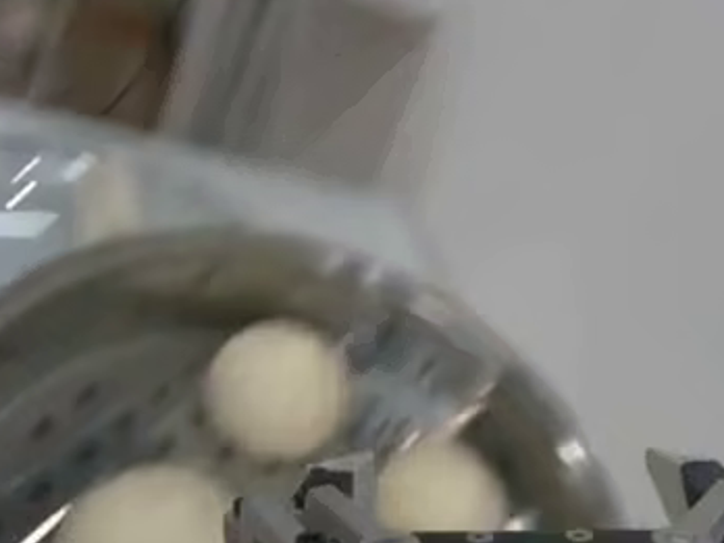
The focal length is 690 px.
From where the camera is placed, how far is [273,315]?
40.6 cm

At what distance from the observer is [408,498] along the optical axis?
32.8 centimetres

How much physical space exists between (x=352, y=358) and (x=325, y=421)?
0.179 ft

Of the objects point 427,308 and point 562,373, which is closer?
point 427,308

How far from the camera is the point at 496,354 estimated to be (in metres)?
0.393

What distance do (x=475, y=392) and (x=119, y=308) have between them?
0.626 feet

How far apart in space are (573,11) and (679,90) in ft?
0.594

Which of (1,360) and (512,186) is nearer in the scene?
(1,360)

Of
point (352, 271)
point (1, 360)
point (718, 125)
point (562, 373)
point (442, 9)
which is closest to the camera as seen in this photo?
point (1, 360)

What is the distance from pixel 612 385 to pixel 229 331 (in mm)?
329

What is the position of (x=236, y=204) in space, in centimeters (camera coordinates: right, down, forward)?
(-13.1, -7.0, 78.4)

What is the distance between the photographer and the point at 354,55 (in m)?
1.147

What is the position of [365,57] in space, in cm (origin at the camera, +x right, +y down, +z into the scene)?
(1.0, -33.4, 111.2)

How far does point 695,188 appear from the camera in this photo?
51.5 centimetres

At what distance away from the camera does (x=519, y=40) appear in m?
0.752

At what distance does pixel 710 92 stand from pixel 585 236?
16.5 cm

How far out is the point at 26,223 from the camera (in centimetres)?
65.5

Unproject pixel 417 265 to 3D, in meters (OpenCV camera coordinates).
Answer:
(0.066, -0.007, 0.806)

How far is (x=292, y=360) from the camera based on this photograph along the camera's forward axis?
0.354 meters

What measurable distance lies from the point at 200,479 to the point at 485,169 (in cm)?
55.8

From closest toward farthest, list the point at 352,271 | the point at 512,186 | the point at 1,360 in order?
the point at 1,360
the point at 352,271
the point at 512,186

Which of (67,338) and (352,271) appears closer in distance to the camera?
(67,338)

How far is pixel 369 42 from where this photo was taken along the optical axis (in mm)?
1104
